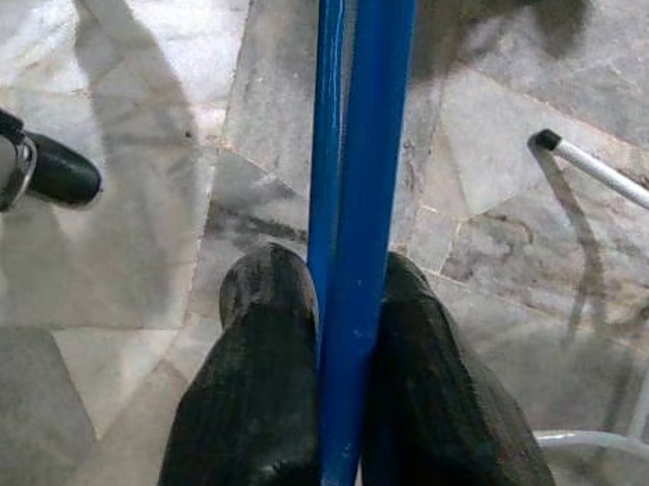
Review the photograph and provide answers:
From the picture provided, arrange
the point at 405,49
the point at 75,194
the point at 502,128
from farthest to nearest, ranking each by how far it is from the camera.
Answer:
the point at 502,128
the point at 75,194
the point at 405,49

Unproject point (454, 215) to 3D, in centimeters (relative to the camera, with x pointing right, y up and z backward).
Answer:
(18.9, 4.1, -85.4)

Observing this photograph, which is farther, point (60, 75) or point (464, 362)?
point (60, 75)

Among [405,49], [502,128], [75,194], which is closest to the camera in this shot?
[405,49]

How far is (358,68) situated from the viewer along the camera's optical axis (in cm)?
6.4

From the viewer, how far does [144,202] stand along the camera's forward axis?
0.729 metres

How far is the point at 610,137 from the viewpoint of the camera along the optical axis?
92.3 centimetres

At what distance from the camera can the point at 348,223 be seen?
67mm

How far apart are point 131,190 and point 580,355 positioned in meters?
0.731

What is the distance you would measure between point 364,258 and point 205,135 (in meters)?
0.711

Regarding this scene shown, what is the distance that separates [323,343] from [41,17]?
764 mm

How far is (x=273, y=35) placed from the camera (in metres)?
0.763

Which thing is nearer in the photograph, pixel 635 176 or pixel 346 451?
pixel 346 451

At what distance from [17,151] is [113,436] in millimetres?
489

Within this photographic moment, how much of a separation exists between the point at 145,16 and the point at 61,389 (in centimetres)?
49.8

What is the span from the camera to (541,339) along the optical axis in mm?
911

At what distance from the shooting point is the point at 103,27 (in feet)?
2.310

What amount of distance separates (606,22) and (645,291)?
16.80 inches

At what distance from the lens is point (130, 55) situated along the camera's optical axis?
71.4 cm

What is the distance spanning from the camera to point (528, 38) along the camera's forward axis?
2.860ft

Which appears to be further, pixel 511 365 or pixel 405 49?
pixel 511 365

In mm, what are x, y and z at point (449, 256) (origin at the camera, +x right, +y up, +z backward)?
(181, -21, -857)

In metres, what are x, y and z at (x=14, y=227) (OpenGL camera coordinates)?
(-0.391, 0.019, -0.690)
